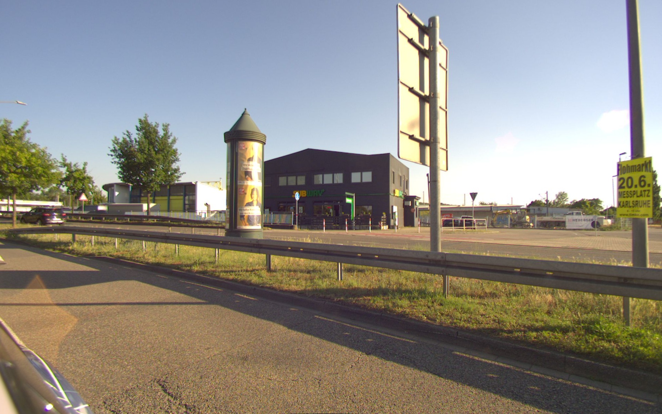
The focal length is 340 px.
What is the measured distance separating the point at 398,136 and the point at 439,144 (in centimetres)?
137

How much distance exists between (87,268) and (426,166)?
940 cm

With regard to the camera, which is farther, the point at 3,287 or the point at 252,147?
the point at 252,147

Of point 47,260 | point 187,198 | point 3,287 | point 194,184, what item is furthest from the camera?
point 194,184

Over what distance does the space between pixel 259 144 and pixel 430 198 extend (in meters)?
8.58

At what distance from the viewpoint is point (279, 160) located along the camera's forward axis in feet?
129

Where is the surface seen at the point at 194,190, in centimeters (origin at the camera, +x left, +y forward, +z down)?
(1905, 4990, -222)

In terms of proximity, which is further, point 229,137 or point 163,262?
point 229,137

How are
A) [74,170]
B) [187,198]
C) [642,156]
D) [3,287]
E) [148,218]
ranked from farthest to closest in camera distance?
1. [187,198]
2. [74,170]
3. [148,218]
4. [3,287]
5. [642,156]

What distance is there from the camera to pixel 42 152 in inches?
1034

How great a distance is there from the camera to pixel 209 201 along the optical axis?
52.3 m

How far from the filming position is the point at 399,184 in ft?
129

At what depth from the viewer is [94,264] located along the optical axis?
396 inches

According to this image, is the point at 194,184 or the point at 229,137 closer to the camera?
the point at 229,137

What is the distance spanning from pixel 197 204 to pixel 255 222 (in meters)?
39.6

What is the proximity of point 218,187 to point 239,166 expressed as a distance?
43647 mm

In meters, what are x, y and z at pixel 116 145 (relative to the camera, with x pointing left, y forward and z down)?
(19.13, 31.42, -5.37)

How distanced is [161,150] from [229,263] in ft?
92.6

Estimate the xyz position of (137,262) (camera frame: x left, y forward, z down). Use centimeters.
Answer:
(522, 953, 152)

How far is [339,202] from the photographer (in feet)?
119

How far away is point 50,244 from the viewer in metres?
14.8

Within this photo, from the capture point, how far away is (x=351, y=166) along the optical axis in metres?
35.7

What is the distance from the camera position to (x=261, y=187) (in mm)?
14212
